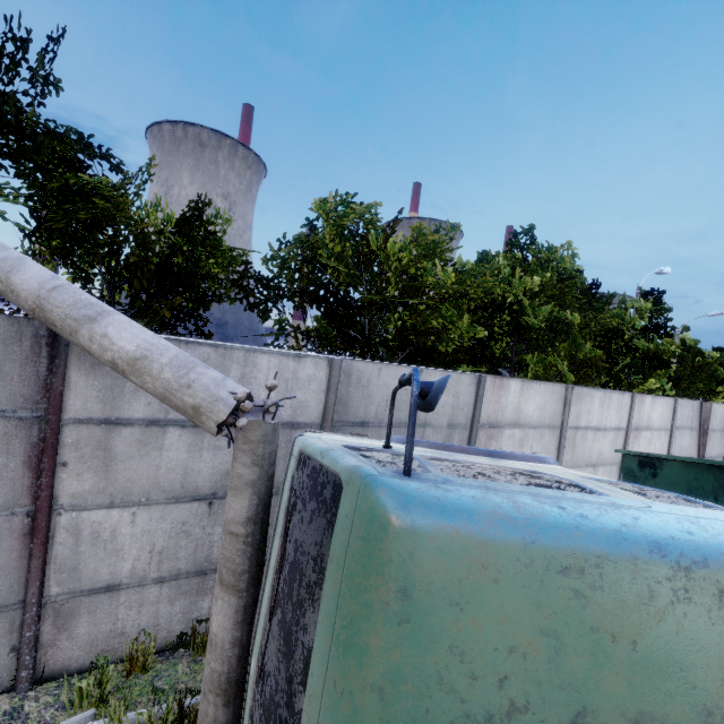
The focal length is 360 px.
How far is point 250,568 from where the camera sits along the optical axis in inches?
123

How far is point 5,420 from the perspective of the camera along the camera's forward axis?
3.46 m

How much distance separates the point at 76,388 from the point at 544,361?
987 centimetres

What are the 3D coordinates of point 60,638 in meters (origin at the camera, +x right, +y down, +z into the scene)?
(-3.14, 2.88, 3.77)

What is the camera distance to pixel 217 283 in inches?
441

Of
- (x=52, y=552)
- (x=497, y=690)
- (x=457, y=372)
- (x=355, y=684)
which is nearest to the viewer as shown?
(x=497, y=690)

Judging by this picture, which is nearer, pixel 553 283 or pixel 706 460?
pixel 706 460

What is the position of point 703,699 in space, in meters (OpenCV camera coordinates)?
(1.00, 0.99, 1.06)

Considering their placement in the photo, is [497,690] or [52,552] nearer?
[497,690]

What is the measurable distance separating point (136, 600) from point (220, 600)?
5.67 ft

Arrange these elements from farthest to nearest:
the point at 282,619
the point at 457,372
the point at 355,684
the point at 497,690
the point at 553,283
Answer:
the point at 553,283
the point at 457,372
the point at 282,619
the point at 355,684
the point at 497,690

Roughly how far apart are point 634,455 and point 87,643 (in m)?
5.79

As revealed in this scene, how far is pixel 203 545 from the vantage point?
435 cm

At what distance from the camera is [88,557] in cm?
379

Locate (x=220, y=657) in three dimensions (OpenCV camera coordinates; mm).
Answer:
(-1216, 2535, 3102)

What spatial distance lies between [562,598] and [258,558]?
9.08 ft

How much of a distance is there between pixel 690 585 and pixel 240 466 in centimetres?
288

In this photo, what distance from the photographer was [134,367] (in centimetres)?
309

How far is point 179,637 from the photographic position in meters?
4.34

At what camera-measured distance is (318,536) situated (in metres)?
2.18

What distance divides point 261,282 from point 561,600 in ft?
29.6

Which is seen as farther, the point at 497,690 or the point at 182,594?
the point at 182,594

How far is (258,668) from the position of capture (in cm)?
214
